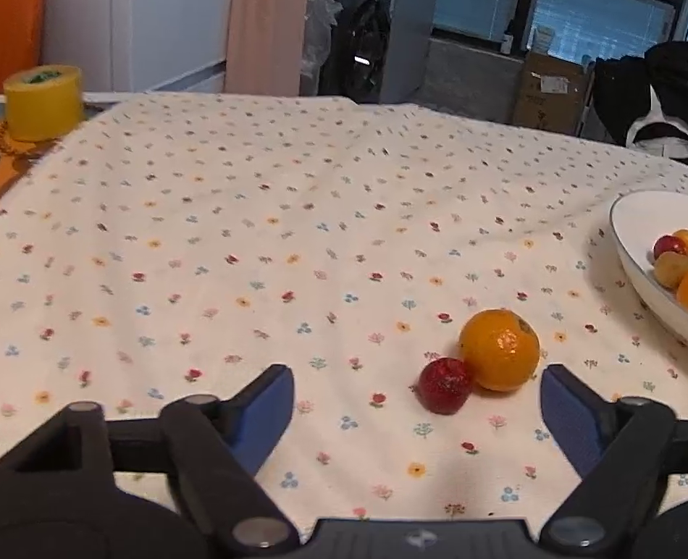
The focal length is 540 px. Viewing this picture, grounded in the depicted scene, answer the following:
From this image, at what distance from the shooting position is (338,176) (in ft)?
1.322

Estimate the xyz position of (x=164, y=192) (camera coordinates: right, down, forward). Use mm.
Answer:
(-129, -60, 365)

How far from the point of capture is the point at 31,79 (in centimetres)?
42.5

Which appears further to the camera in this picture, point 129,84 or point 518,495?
point 129,84

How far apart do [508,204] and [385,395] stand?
22.1cm

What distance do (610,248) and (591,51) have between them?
2580 millimetres

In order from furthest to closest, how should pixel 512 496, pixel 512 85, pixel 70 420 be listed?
pixel 512 85, pixel 512 496, pixel 70 420

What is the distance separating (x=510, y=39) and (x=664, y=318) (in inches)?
103.41

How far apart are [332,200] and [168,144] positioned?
0.161 metres

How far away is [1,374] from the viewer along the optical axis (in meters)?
0.217

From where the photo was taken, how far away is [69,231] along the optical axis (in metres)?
0.293

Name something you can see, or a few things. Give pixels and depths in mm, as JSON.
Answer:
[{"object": "bench", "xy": [251, 227], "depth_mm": 336}, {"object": "small red fruit", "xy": [442, 385], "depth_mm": 229}]

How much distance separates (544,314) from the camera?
29.8cm

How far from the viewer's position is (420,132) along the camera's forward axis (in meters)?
0.499

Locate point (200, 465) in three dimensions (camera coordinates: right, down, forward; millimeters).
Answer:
(-23, 29, 79)

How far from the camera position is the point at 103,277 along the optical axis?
10.56 inches

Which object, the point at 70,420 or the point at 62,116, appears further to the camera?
the point at 62,116

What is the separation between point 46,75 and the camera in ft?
1.428
